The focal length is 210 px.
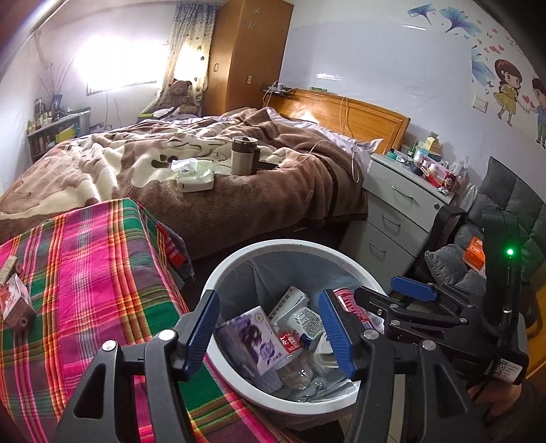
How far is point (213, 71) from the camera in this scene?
5.523 feet

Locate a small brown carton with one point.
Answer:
(15, 303)

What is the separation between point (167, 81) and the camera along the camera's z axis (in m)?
1.62

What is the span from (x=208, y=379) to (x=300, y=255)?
0.22m

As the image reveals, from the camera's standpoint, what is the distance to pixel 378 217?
85.0cm

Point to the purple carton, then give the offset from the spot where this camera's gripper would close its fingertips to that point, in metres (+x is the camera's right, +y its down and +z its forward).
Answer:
(256, 337), offset (-0.016, 0.077, 0.091)

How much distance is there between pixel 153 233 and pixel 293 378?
0.37m

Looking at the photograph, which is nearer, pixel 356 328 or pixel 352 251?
pixel 356 328

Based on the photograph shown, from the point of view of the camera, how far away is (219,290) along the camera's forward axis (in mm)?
243

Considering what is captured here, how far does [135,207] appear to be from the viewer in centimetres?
34.2

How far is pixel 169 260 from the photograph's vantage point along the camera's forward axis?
451 mm

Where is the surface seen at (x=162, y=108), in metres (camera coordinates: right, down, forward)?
(-1.200, -1.457, 1.779)

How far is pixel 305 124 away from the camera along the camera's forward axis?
1239 millimetres

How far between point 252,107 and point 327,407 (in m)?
2.19

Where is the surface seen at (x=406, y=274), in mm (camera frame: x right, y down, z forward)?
(610, 156, 793)

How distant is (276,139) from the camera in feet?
3.54

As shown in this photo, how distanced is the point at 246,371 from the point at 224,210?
41.9 centimetres

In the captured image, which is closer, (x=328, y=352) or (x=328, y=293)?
(x=328, y=293)

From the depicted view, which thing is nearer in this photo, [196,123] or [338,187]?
[338,187]
